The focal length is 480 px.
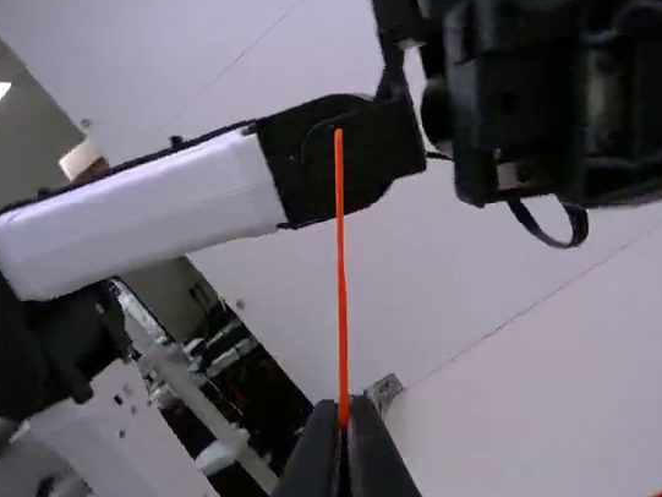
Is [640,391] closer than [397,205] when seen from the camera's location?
Yes

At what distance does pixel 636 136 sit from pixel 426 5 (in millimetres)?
120

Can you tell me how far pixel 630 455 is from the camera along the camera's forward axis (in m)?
0.438

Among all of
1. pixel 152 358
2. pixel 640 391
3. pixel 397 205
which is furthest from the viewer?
pixel 152 358

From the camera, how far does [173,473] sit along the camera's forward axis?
0.348m

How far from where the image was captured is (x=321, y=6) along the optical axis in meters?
0.702

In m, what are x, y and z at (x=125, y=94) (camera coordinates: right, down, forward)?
(-0.328, -0.246, 0.773)

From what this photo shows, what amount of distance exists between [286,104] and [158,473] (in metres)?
0.559

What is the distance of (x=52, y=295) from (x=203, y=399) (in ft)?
3.043

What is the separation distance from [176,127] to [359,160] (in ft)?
2.069

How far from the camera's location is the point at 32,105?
2907mm

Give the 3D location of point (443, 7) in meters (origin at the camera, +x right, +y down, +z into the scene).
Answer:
(0.048, -0.103, 0.203)

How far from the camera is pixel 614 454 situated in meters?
0.450

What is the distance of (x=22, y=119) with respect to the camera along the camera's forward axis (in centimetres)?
293.1

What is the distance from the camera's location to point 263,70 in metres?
0.735

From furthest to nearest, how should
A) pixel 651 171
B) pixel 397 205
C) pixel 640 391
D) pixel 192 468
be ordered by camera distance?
pixel 397 205
pixel 640 391
pixel 192 468
pixel 651 171

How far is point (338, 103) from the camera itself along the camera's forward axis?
223 mm

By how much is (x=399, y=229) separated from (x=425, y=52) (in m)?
0.548

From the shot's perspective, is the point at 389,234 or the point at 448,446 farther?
the point at 389,234

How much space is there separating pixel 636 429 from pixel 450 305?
35.9 centimetres

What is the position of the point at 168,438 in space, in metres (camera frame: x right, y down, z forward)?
(-0.120, 0.141, 0.358)

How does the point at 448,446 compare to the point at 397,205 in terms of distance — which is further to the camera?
the point at 397,205

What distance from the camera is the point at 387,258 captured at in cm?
78.6
